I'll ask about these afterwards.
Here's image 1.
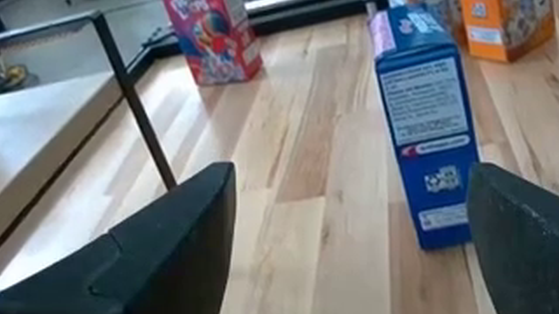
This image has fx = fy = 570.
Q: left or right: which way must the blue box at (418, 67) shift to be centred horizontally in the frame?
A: Left.
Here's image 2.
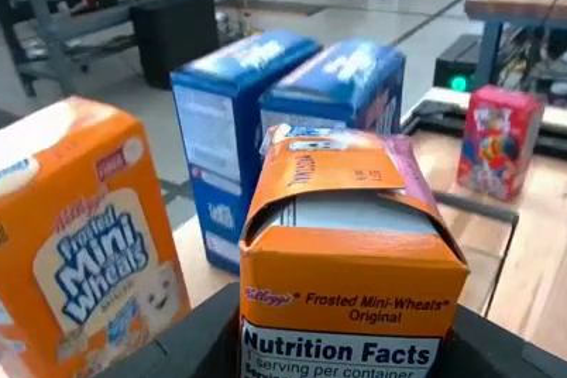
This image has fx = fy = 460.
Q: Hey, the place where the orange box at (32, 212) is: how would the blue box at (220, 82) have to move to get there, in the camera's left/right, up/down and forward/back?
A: Left: 4.8 cm / down: 5.8 cm / back: 6.0 cm.
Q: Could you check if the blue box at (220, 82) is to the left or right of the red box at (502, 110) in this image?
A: Left.
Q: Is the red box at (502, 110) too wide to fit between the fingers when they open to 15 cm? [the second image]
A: No.
